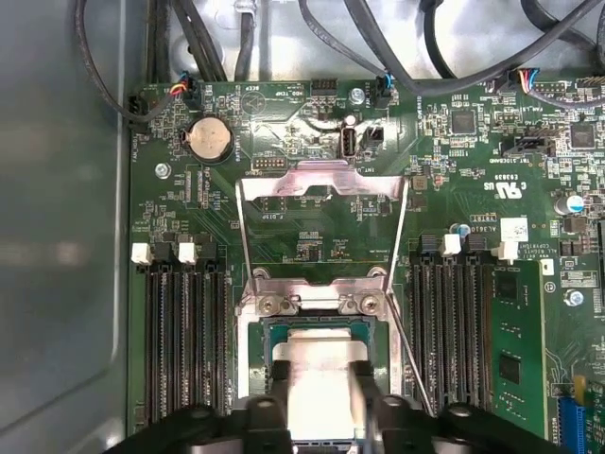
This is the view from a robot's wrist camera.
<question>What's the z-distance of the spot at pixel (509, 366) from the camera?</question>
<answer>About 15.6 cm.</answer>
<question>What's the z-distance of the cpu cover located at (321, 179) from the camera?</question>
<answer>About 17.7 cm.</answer>
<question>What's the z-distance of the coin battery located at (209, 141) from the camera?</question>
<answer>About 17.6 cm.</answer>
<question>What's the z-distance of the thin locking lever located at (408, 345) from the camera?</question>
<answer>About 17.4 cm.</answer>
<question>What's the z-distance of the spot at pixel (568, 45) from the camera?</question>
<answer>About 19.2 cm.</answer>
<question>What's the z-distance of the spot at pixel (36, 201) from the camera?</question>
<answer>About 12.1 cm.</answer>
